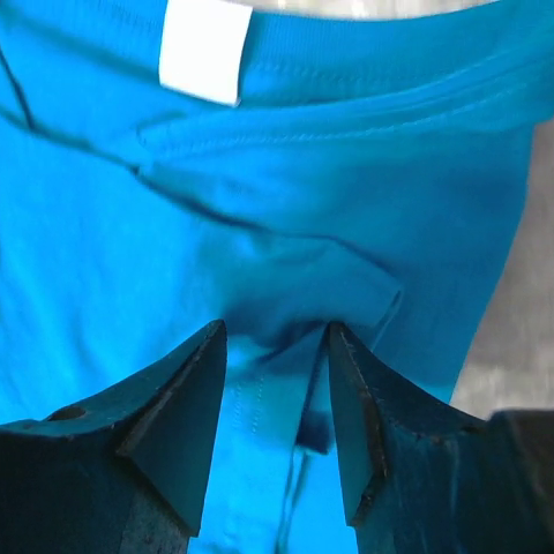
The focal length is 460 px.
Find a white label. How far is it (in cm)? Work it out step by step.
Position in the image: (204, 34)
Edge pixels: (162, 42), (242, 55)
Size in the image = √((242 - 162)² + (55 - 42)²) = 81 px
Actual size ≈ 2.4 cm
Distance from the camera = focal length · actual size / size in the image = 460 · 2.4 / 81 = 13.6 cm
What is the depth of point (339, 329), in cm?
13.3
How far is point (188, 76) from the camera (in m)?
0.134
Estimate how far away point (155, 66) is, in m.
0.136
